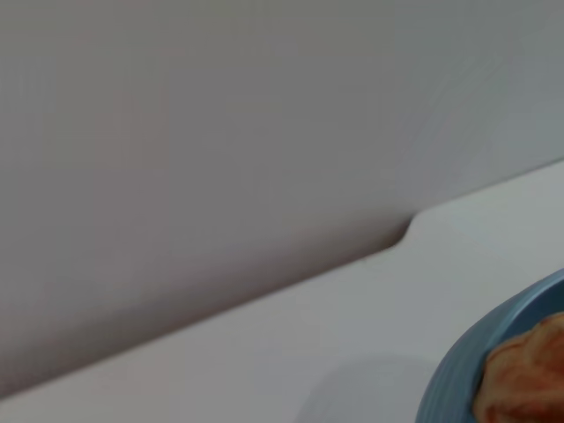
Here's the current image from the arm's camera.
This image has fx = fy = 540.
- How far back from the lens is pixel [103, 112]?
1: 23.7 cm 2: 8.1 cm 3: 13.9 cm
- 1
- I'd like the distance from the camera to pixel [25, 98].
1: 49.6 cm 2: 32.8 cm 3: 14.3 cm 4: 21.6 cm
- 4
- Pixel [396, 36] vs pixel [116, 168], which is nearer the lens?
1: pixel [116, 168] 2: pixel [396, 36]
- 1
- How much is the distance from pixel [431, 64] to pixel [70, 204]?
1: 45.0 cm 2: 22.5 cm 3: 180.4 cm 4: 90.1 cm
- 2
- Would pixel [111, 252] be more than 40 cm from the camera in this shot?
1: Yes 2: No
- 2
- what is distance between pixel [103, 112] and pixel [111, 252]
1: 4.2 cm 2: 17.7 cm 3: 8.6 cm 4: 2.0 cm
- 3
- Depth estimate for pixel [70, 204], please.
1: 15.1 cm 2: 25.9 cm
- 2
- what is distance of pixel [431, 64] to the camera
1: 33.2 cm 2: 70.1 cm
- 1
